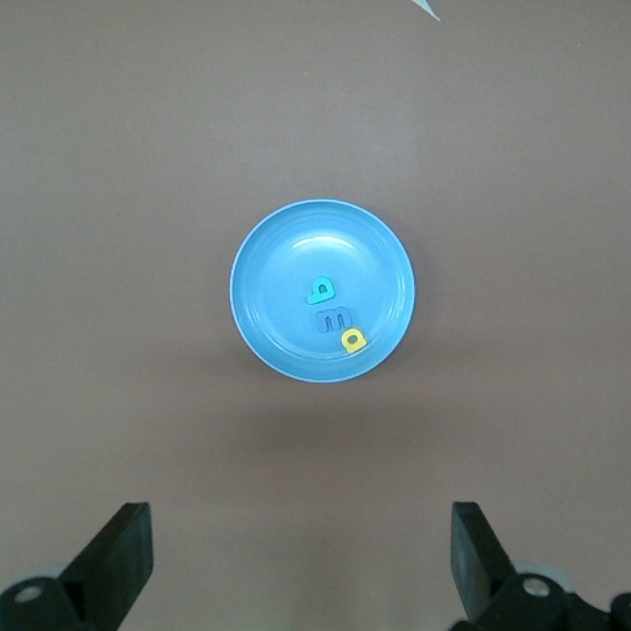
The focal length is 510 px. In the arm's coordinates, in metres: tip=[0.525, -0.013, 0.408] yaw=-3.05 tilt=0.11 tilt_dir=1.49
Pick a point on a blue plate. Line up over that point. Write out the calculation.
Blue plate: pixel (321, 288)
Going straight down, the gripper lands at: (333, 304)
Error right in the image ~ -0.012 m
Error up in the image ~ 0.018 m
Image right, in the arm's axes = (cos(yaw), sin(yaw)) = (cos(-3.05), sin(-3.05)) = (-0.996, -0.091)
Image up, in the arm's axes = (-sin(yaw), cos(yaw)) = (0.091, -0.996)
Move = error right * image right + error up * image up = -0.012 * (-0.996, -0.091) + 0.018 * (0.091, -0.996) = (0.014, -0.017) m
New position = tip + move = (0.525, -0.013) + (0.014, -0.017) = (0.539, -0.030) m
Distance to move = sqrt(0.014**2 + (-0.017)**2) = 0.022 m
Lined up before the move (within 0.02 m)? 0.022 >= 0.02, so no
